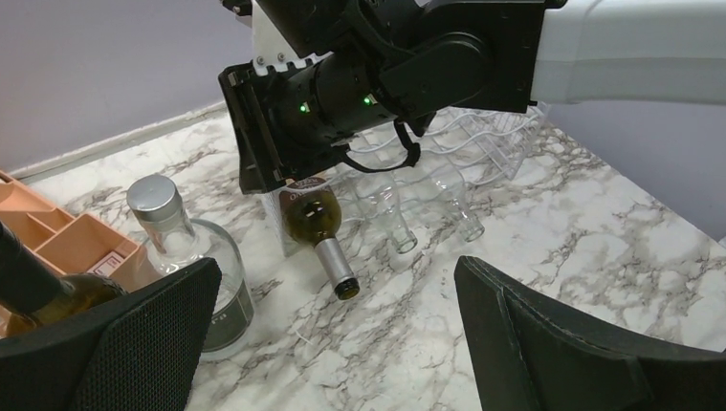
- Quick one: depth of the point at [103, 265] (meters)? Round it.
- 0.48 meters
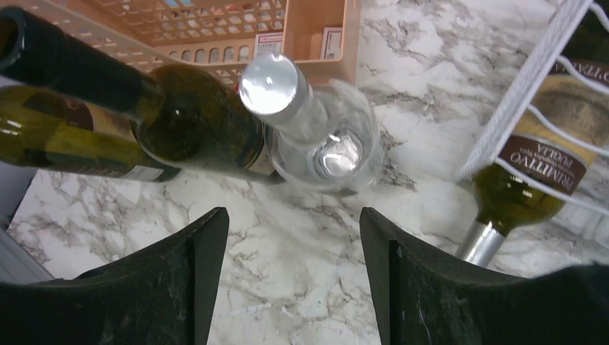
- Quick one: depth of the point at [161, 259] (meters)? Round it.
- 0.08 meters
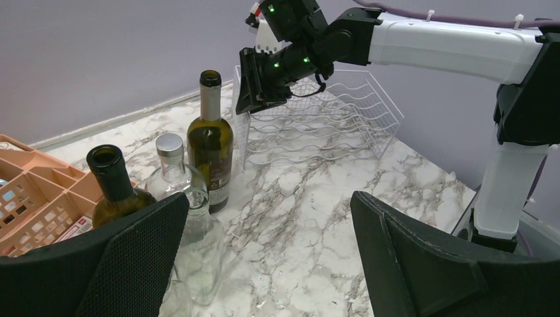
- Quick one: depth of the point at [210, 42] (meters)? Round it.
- 0.77 meters
